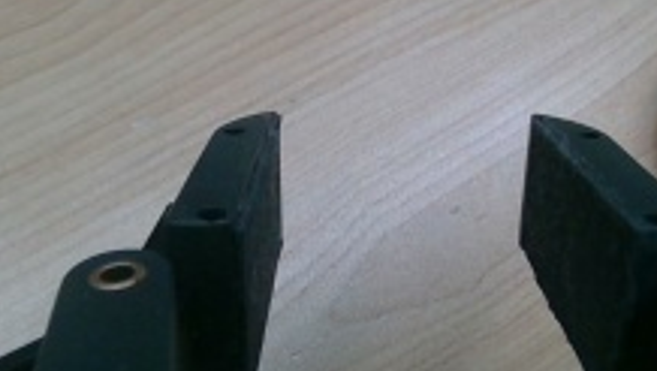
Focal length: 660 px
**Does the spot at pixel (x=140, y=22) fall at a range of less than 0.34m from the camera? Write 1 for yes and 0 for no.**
1

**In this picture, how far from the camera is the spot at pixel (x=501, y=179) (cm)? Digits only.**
16.9

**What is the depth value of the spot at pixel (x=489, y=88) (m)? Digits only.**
0.184

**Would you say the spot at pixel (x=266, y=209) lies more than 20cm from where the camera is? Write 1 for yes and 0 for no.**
0

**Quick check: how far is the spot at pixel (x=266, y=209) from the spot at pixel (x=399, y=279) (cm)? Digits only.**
7.0

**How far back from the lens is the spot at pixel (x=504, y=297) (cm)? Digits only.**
15.3

